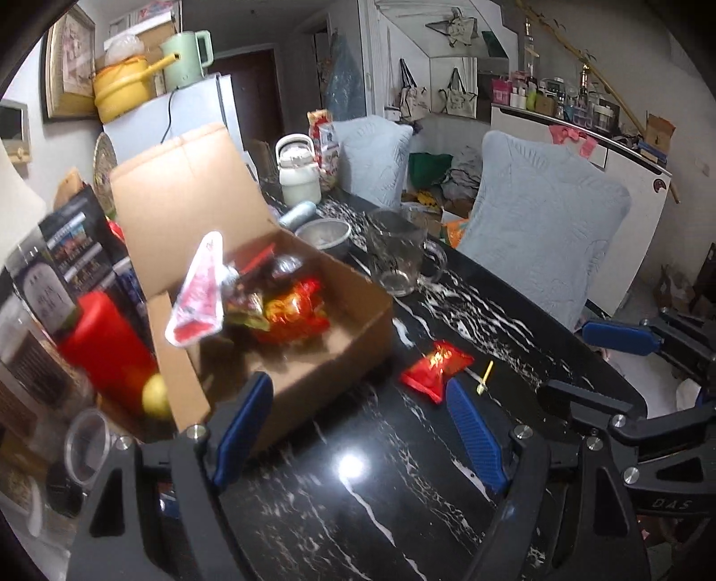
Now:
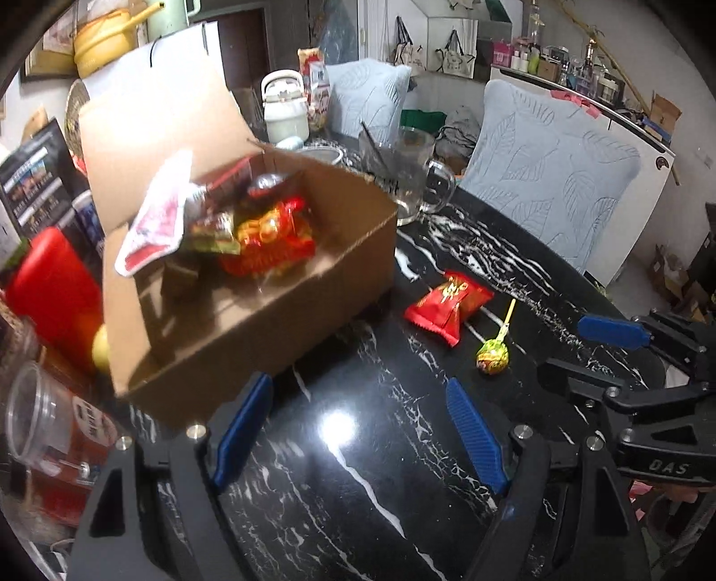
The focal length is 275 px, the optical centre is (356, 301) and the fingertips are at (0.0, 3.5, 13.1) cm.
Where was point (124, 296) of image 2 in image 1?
[175, 361]
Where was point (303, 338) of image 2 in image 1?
[321, 397]
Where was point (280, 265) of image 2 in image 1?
[301, 337]
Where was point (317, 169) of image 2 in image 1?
[329, 259]
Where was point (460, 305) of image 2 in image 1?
[444, 371]
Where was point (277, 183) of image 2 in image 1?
[297, 268]
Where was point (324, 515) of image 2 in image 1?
[335, 528]
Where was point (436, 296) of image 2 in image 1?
[425, 363]
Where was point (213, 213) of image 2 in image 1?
[245, 294]
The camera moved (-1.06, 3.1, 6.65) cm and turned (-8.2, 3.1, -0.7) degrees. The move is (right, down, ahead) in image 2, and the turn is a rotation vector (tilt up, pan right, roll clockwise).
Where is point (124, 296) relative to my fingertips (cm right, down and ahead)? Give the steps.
Same point in image 1: (175, 361)
Lens distortion: too large to triangulate
Depth by eye ≈ 14.9 cm
Right of the camera ≈ -17.2 cm
Down from the camera ≈ -0.4 cm
From the fingertips = (right, down, depth) - fingertips = (-17.2, -0.4, 14.9) - (0.0, 3.5, 13.1) = (-17.2, -3.9, 1.8) cm
Between the fingers? no
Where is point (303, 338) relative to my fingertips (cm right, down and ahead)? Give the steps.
Same point in image 1: (321, 397)
Lens distortion: too large to triangulate
Depth by eye ≈ 20.2 cm
Right of the camera = (x - centre x) × depth / focal length = (303 - 356) × 20.2 / 275 = -3.9 cm
Down from the camera = (y - centre y) × depth / focal length = (338 - 301) × 20.2 / 275 = 2.7 cm
From the fingertips = (right, down, depth) - fingertips = (-3.9, 2.7, 20.2) - (0.0, 3.5, 13.1) = (-3.9, -0.8, 7.1) cm
Between the fingers? no
